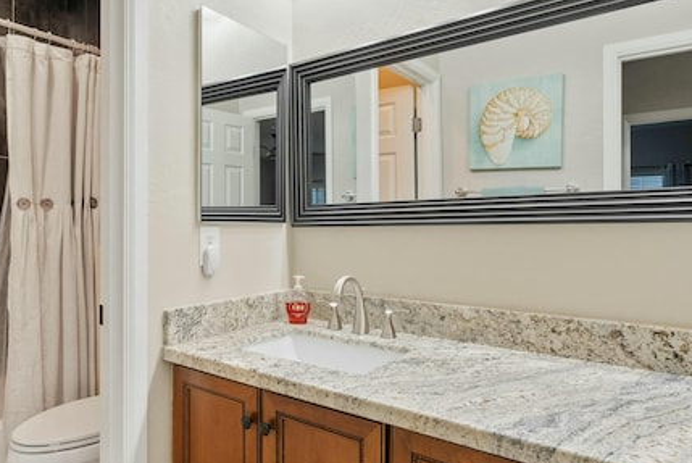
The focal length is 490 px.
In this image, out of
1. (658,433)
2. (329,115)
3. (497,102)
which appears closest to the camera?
(658,433)

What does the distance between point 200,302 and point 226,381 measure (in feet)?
1.08

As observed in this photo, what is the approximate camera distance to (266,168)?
71.5 inches

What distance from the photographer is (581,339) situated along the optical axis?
1.34 metres

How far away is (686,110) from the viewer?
1.23m

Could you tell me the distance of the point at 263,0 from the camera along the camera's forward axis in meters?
1.79

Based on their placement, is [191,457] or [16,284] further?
[16,284]

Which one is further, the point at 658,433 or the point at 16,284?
the point at 16,284

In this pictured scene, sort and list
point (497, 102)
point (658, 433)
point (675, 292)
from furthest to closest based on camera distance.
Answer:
point (497, 102) → point (675, 292) → point (658, 433)

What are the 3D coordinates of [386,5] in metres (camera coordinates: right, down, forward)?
(0.13, -0.77, 1.68)

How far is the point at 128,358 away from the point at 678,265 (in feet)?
4.68

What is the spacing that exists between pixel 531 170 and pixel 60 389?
7.18 feet

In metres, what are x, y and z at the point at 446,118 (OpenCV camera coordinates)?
(0.31, -0.36, 1.57)

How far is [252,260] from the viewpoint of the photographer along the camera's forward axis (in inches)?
68.6

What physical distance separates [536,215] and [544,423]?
66 centimetres

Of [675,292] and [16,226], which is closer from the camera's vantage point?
[675,292]

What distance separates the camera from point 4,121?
2435 millimetres

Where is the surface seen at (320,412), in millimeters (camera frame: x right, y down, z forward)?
(-61, 407, 1115)

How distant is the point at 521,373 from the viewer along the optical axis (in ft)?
4.01

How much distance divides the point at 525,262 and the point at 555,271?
0.08 m

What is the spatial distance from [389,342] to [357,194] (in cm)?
54

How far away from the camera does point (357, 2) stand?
1745mm

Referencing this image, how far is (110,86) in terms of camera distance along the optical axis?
4.36 ft
